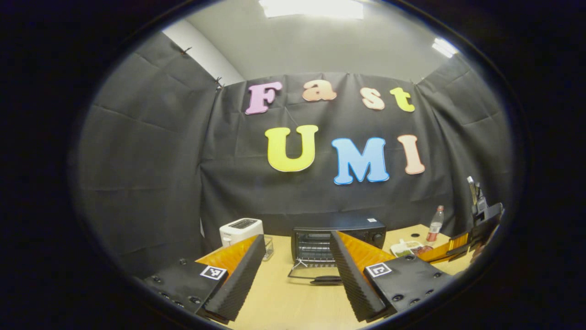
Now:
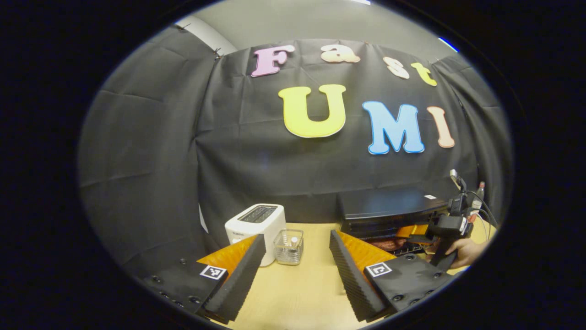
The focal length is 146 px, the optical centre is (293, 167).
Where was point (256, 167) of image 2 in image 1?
[245, 191]
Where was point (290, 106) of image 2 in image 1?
[273, 145]
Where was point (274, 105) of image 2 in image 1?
[261, 142]
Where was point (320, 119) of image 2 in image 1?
[295, 157]
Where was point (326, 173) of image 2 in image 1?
[297, 198]
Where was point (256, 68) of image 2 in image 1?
[249, 106]
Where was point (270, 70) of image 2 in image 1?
[260, 109]
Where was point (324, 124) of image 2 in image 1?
[297, 161]
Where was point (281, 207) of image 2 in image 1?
[260, 221]
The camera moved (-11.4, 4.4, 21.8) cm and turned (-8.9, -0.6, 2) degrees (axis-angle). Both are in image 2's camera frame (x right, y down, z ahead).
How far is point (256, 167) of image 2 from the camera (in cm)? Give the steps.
In image 1: (245, 191)
Lens distortion: small
Corrected for the turn = (245, 191) rotated by (8.9, 0.6, -2) degrees = (248, 170)
Parallax in x = 248 - 256 = -8 px, too small to triangulate
Estimated depth ≈ 70.3 cm
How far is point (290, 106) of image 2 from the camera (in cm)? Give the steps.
In image 1: (273, 145)
Lens distortion: too large to triangulate
Estimated depth ≈ 69.4 cm
